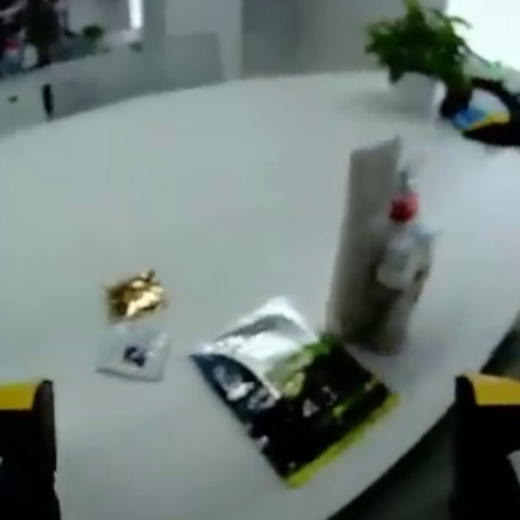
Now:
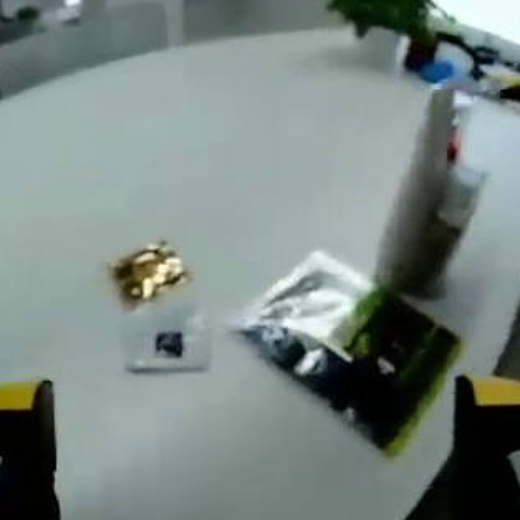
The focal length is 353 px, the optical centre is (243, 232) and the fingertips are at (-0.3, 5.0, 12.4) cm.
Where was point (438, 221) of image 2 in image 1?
[376, 281]
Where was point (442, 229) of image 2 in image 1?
[382, 289]
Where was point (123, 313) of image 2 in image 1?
[106, 327]
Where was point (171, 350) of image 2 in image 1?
[136, 361]
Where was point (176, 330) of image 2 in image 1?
[144, 346]
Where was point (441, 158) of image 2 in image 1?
[378, 218]
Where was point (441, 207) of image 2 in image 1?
[380, 268]
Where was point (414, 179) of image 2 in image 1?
[348, 239]
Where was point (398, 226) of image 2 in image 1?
[341, 281]
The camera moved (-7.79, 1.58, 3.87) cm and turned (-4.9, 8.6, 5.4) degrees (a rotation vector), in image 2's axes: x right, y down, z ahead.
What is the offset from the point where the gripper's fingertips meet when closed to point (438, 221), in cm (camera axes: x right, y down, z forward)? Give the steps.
Same point in image 1: (376, 281)
Lens distortion: too large to triangulate
Estimated depth ≈ 23.2 cm
Right of the camera ≈ 14.3 cm
Down from the camera ≈ -0.8 cm
From the fingertips = (right, down, depth) − fingertips = (14.3, -0.8, 23.2) − (-0.3, 5.0, 12.4) = (14.6, -5.8, 10.8) cm
Would the fingertips close on that exact spot? no
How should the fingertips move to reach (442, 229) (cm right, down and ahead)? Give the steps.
Same point in image 1: (382, 289)
Lens distortion: too large to triangulate
Estimated depth ≈ 23.2 cm
Right of the camera ≈ 14.8 cm
Down from the camera ≈ -0.2 cm
From the fingertips = (right, down, depth) − fingertips = (14.8, -0.2, 23.2) − (-0.3, 5.0, 12.4) = (15.1, -5.2, 10.8) cm
Would the fingertips close on that exact spot? no
